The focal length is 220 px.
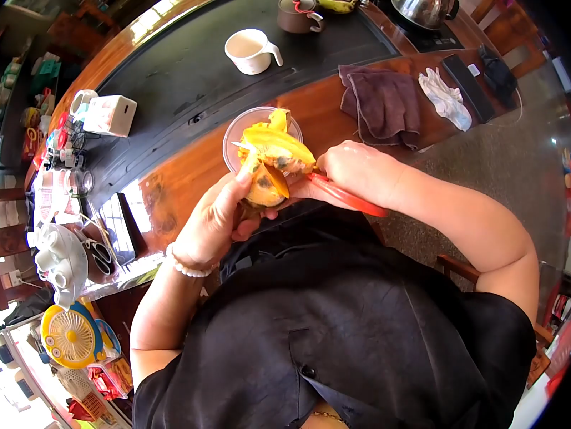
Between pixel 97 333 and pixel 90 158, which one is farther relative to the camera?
pixel 97 333

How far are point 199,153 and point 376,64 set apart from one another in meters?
0.38

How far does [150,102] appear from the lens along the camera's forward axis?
39.2 centimetres

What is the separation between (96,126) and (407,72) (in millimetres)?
674

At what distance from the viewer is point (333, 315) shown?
0.648ft

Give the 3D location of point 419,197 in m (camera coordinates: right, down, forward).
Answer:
(0.132, -0.017, 0.187)

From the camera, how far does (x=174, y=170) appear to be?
0.38m

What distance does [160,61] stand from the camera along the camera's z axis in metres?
0.38

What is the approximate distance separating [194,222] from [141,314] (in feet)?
0.55

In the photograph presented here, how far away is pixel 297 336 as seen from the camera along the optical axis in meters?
0.18

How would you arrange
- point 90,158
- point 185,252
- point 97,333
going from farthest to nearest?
point 97,333 > point 90,158 > point 185,252

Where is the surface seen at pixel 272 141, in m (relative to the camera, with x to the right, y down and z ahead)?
(-0.014, -0.085, 0.246)

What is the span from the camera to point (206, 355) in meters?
0.19

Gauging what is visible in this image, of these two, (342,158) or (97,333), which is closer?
(342,158)

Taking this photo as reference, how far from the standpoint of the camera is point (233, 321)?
21.7cm

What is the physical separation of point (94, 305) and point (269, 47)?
0.91 m

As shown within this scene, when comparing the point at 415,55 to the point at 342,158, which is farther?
the point at 415,55

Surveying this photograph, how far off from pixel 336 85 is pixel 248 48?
182 mm

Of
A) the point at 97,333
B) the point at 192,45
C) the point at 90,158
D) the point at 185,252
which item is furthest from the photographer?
the point at 97,333

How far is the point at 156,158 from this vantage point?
0.39 meters

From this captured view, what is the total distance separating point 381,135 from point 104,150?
636 millimetres

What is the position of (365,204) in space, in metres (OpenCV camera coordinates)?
(0.081, -0.010, 0.213)

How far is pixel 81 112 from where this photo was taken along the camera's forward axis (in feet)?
1.08
